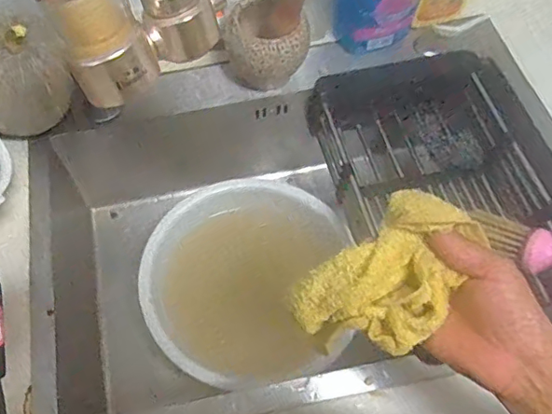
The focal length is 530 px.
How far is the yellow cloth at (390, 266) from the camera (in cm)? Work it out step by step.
Opposite edges: (314, 336), (453, 206)
True span ≈ 13.5 cm
Apparent span = √((453 - 314)² + (336 - 206)²) = 190 px
Depth = focal length · true span / apparent span = 530 · 13.5 / 190 = 37.7 cm
